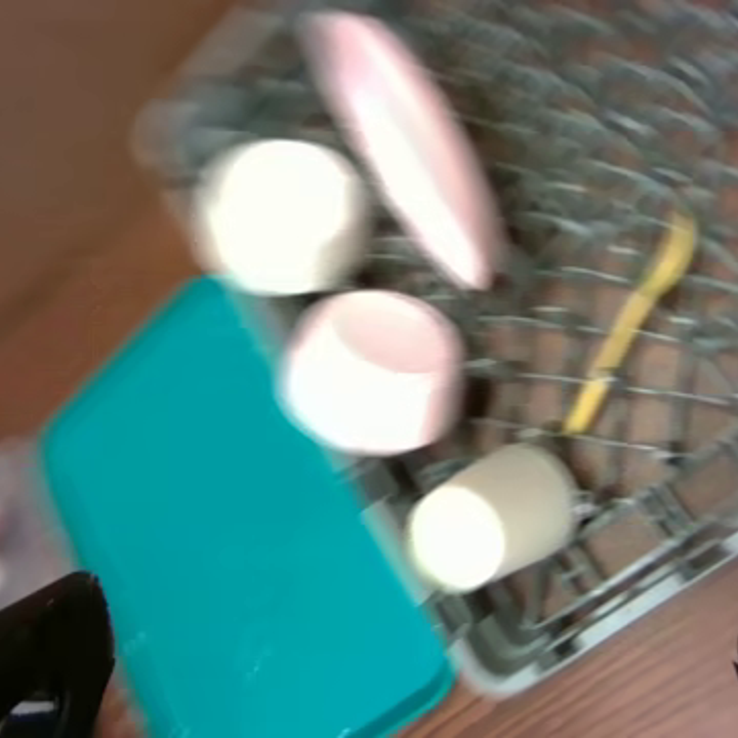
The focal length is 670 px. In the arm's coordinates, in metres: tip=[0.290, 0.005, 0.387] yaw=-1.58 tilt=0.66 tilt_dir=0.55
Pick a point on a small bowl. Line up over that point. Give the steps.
Small bowl: at (374, 355)
Where the gripper would land: (648, 480)
Error right in the image ≈ -0.150 m
Error up in the image ≈ 0.079 m
Image right, in the arm's axes = (cos(yaw), sin(yaw)) = (cos(-1.58), sin(-1.58)) = (-0.009, -1.000)
Image up, in the arm's axes = (-sin(yaw), cos(yaw)) = (1.000, -0.009)
Move = error right × image right + error up × image up = -0.150 × (-0.009, -1.000) + 0.079 × (1.000, -0.009) = (0.080, 0.149) m
Target = tip + move = (0.290, 0.005) + (0.080, 0.149) = (0.370, 0.154) m
Distance to move = √(0.080² + 0.149²) = 0.169 m
Lined up already (within 0.02 m)? 0.169 ≥ 0.02, so no
